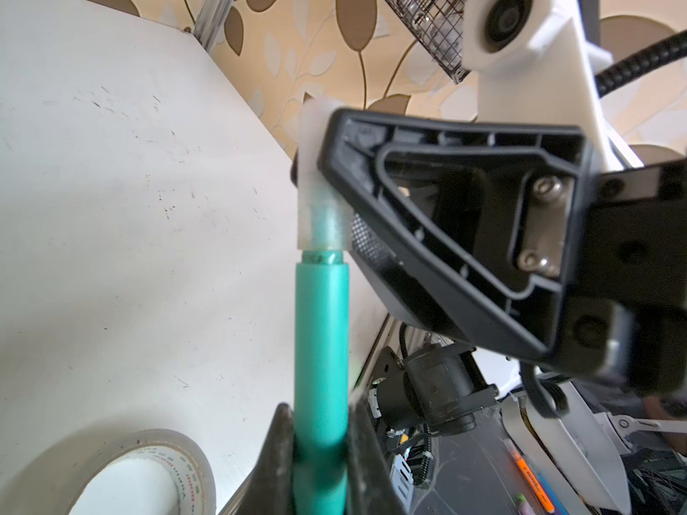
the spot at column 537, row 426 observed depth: 63 centimetres
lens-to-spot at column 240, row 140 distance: 52 centimetres
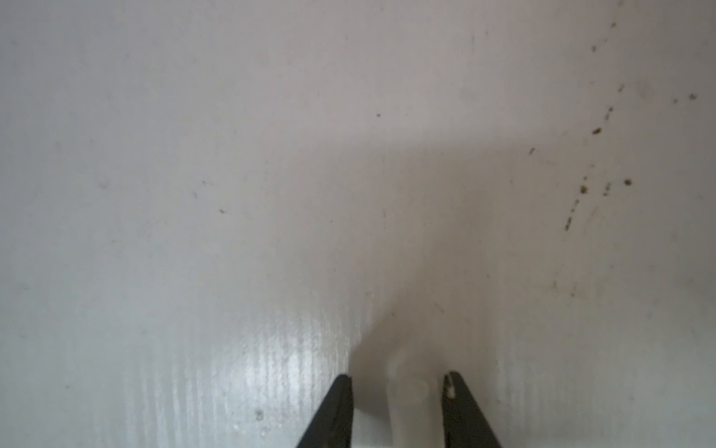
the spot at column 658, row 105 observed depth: 8 centimetres
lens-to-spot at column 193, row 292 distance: 10 centimetres
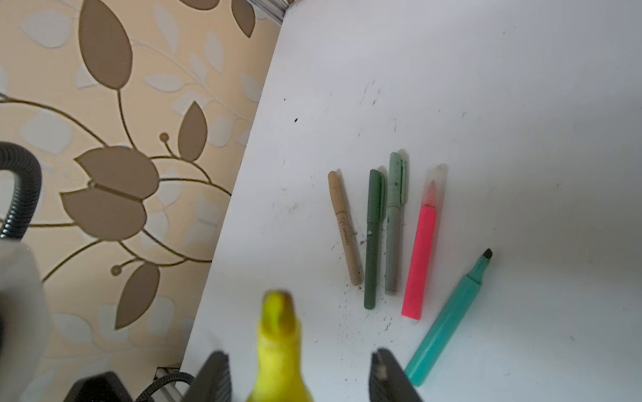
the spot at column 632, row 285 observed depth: 24 centimetres
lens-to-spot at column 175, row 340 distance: 68 centimetres
